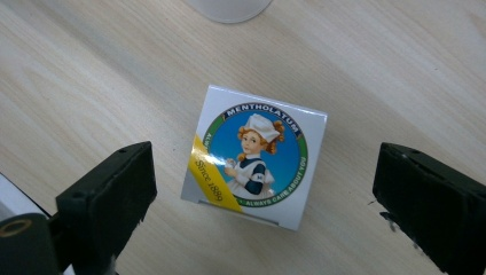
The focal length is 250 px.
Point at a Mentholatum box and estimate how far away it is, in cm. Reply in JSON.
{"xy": [258, 136], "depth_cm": 9.0}
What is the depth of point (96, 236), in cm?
5.8
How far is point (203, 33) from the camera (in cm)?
15.5
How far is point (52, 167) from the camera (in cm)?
16.3
